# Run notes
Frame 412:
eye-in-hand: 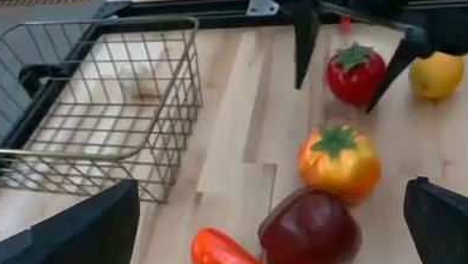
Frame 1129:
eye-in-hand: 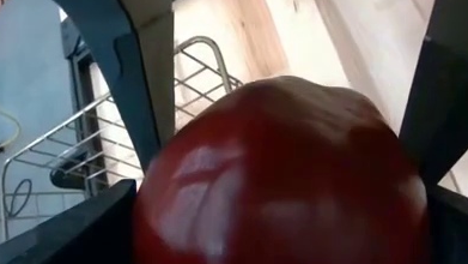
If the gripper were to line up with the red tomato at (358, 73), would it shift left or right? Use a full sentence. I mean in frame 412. The red tomato at (358, 73) lies to the gripper's right.
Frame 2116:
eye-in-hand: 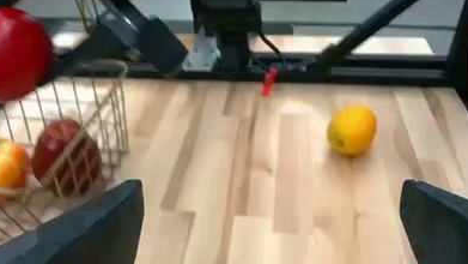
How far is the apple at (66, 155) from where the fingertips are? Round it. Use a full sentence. The separation between the fingertips and the apple at (66, 155) measures 12 inches.
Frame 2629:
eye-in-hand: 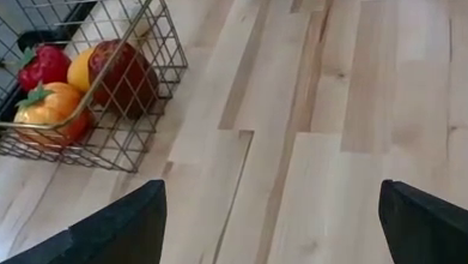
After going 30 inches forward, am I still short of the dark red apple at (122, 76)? no
